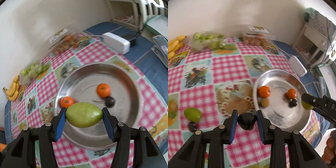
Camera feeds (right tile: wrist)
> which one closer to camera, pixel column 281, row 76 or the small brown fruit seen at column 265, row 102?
The small brown fruit seen at column 265, row 102
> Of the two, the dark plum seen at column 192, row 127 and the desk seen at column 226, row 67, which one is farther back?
The desk
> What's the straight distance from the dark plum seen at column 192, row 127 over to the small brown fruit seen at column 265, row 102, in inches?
Around 7.9 inches
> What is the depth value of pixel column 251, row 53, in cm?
Around 34.0 centimeters
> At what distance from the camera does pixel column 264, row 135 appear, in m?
Around 0.062 meters
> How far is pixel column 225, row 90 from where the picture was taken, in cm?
Around 22.2 centimeters
